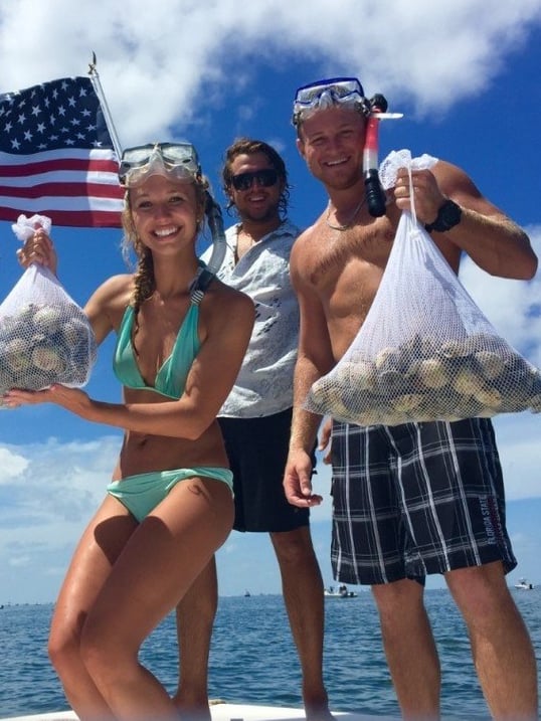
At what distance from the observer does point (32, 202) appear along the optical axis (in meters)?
7.41

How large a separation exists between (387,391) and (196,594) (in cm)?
220

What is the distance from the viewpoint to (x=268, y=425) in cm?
474

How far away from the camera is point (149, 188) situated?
380 centimetres

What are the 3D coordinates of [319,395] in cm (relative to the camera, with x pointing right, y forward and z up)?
(18, 322, -13)

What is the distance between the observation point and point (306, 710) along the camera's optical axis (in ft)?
15.3

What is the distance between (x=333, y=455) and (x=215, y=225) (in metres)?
1.18

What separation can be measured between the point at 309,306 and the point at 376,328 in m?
1.13

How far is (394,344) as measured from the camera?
116 inches

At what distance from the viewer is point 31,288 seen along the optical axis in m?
3.52

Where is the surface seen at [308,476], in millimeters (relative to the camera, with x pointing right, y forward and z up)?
(173, 3949, -531)

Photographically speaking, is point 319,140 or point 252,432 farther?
point 252,432

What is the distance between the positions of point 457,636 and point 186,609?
31985 millimetres

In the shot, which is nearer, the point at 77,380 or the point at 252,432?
the point at 77,380

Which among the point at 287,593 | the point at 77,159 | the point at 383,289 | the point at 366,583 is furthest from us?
the point at 77,159

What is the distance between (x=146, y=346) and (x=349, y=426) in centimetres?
98

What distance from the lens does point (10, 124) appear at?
7.59m

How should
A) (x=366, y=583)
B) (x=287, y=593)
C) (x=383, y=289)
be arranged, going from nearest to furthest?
(x=383, y=289), (x=366, y=583), (x=287, y=593)

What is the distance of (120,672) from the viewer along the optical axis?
10.2ft

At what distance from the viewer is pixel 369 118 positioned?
368 cm

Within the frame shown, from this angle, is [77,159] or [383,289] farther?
[77,159]

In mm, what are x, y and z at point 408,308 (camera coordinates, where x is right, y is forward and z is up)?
(478, 2975, 181)

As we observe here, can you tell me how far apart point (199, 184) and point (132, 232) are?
15.8 inches
